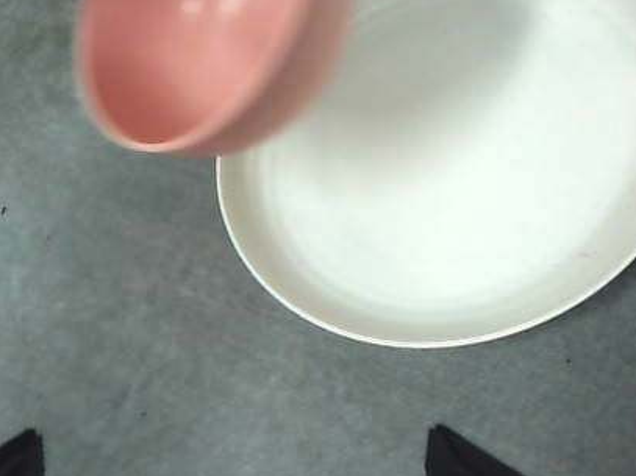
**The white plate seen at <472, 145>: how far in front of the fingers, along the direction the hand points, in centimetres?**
22 centimetres in the pointing direction.

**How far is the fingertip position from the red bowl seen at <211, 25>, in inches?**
9 inches.

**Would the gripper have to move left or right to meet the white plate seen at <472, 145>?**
For the white plate seen at <472, 145>, it's right.

